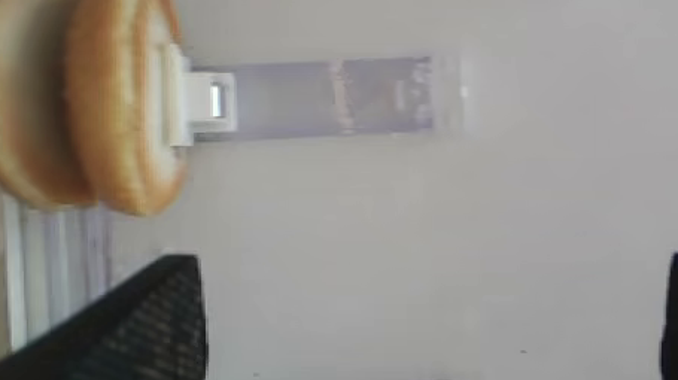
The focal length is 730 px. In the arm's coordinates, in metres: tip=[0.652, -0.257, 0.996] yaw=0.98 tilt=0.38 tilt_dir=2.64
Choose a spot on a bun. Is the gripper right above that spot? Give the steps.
Bun: at (122, 30)
Going straight down, the gripper lands at: (447, 207)
Offset right in the picture ≈ -0.103 m
Offset up in the picture ≈ 0.064 m
Picture right, in the arm's axes = (cos(yaw), sin(yaw)) = (cos(0.98), sin(0.98)) = (0.557, 0.830)
Picture up, in the arm's axes = (-sin(yaw), cos(yaw)) = (-0.830, 0.557)
Move = offset right * picture right + offset up * picture up = -0.103 * (0.557, 0.830) + 0.064 * (-0.830, 0.557) = (-0.110, -0.050) m
Target = tip + move = (0.652, -0.257) + (-0.110, -0.050) = (0.542, -0.307) m
Distance to move = sqrt((-0.110)^2 + (-0.050)^2) = 0.121 m
Lined up (within 0.02 m)? 0.121 >= 0.02, so no
